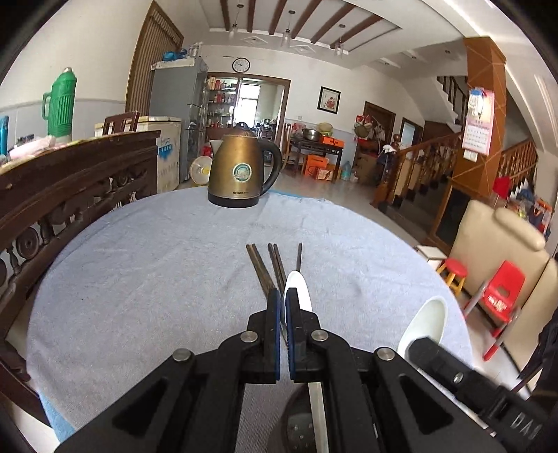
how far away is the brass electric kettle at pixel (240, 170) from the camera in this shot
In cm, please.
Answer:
Close to 53.4 centimetres.
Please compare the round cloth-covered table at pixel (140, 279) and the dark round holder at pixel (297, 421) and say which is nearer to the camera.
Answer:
The dark round holder is closer to the camera.
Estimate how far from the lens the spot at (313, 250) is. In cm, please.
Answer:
The depth is 43.3 centimetres.
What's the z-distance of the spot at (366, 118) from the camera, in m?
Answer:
I'd estimate 4.162 metres.
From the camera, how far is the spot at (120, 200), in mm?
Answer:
550 millimetres or so.
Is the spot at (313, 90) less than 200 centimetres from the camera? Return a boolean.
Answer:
false
